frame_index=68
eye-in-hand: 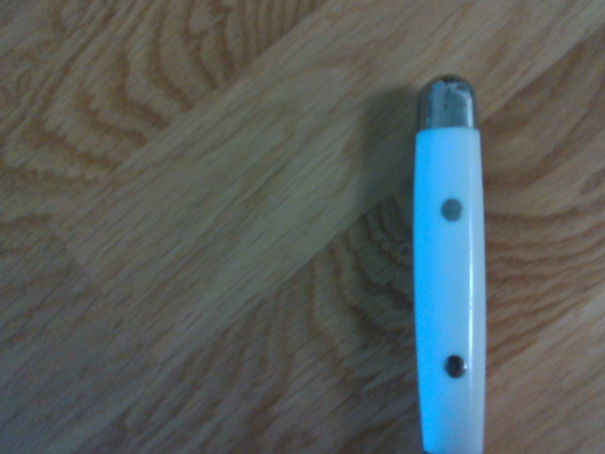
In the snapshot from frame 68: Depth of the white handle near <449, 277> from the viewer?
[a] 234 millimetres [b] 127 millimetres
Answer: [b]
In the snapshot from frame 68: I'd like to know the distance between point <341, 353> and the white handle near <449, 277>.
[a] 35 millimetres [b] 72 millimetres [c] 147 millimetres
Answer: [a]
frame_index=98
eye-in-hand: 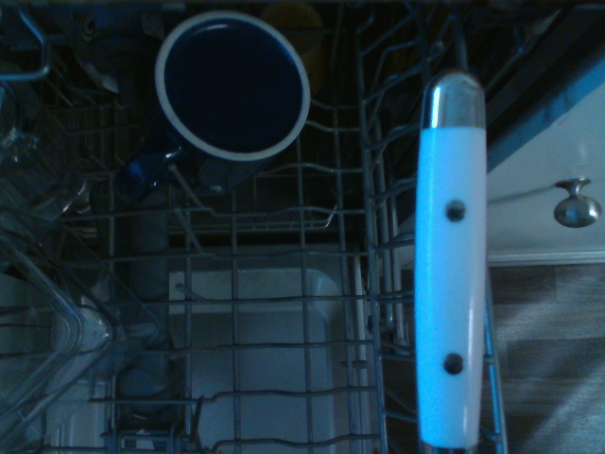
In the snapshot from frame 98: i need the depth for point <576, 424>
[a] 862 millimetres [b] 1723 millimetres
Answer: [a]
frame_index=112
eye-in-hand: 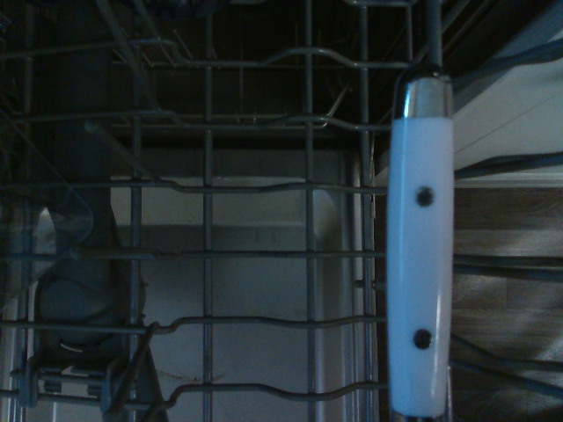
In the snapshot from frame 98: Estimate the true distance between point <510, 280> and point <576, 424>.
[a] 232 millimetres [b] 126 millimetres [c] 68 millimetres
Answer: [a]
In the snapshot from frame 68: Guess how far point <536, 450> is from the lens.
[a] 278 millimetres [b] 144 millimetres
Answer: [b]
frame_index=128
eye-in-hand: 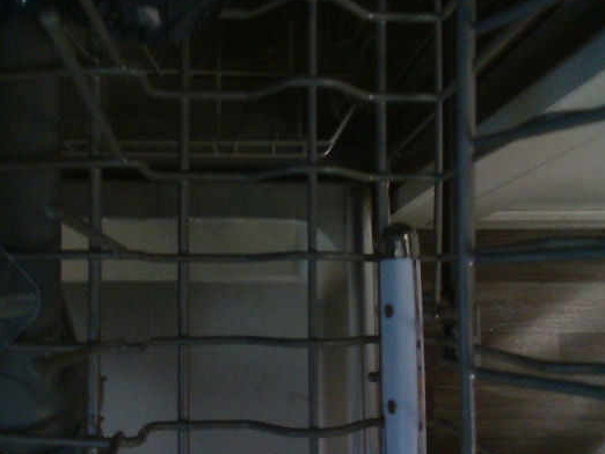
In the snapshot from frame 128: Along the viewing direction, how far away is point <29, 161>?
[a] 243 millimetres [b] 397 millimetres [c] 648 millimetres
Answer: [a]
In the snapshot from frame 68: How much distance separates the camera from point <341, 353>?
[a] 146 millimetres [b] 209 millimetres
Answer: [a]
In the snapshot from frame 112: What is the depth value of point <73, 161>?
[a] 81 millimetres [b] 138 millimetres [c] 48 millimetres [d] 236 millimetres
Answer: [d]
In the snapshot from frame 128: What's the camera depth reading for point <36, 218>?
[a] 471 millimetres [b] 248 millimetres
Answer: [b]
